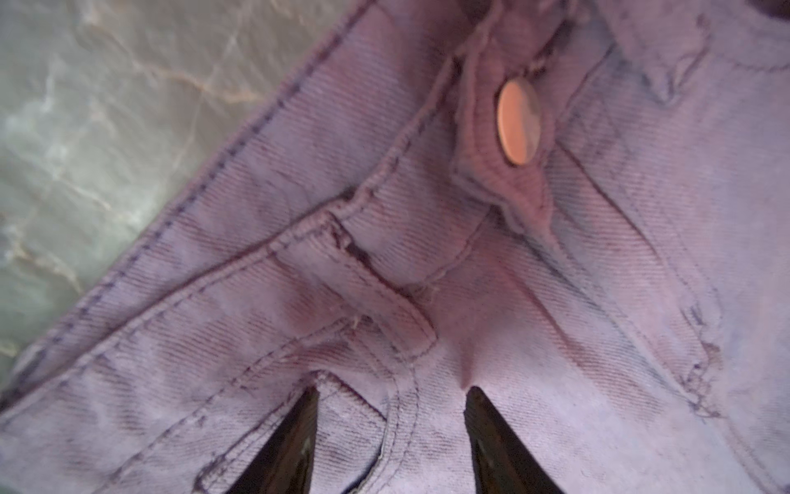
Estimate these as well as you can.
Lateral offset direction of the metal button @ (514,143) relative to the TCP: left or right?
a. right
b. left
a. right
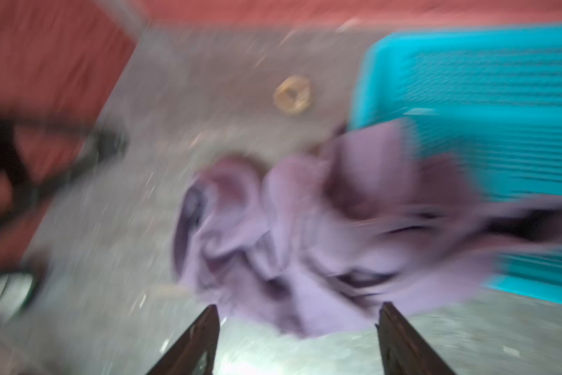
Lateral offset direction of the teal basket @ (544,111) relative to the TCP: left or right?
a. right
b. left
a. right
